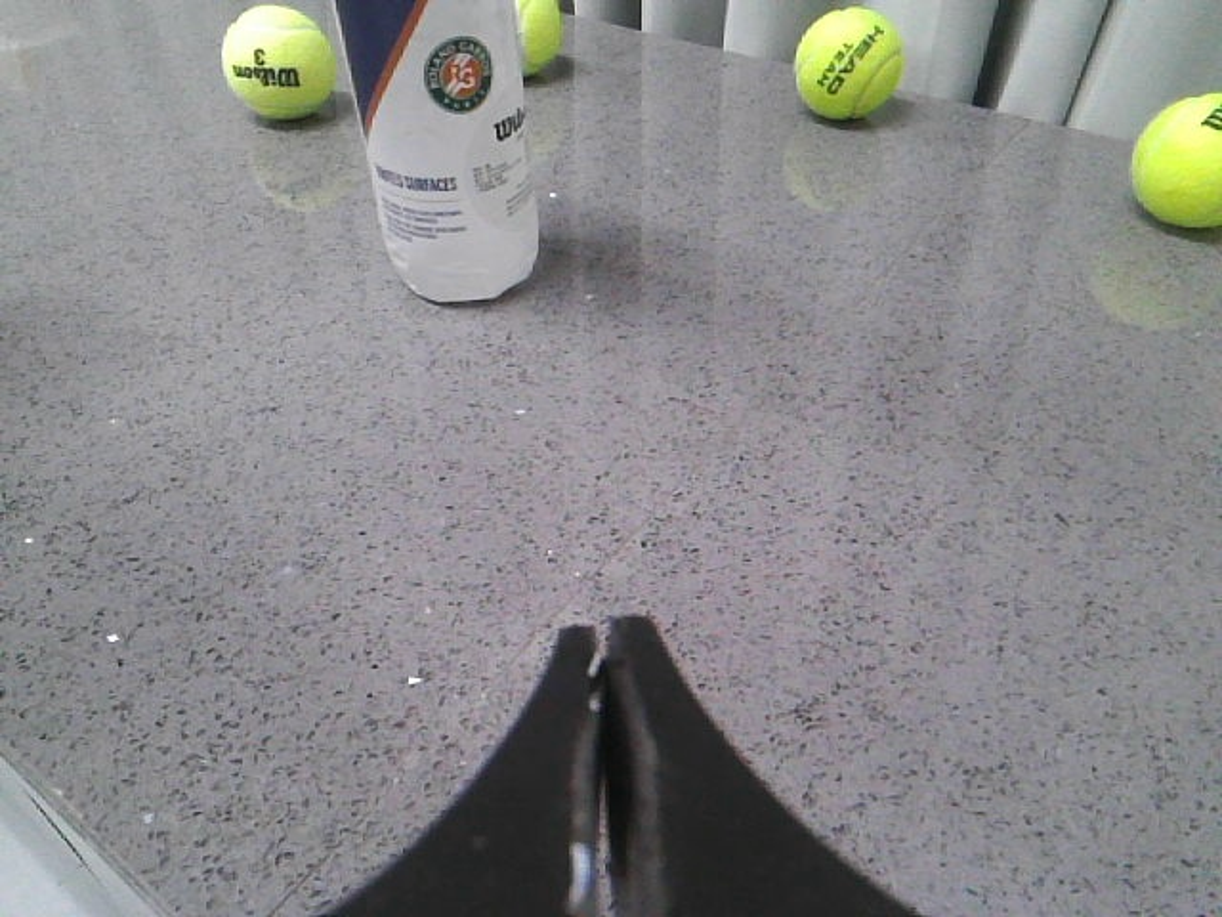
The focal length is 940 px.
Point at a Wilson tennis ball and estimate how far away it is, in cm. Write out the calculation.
Location: (850, 56)
Edges: (795, 63), (902, 63)
Size in the image = 902 - 795 = 107 px
Real size: about 6.4 cm
Distance from the camera = focal length * real size / size in the image = 940 * 6.4 / 107 = 56.2 cm
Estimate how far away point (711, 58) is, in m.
0.700
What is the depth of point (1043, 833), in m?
0.256
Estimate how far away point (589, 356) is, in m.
0.420
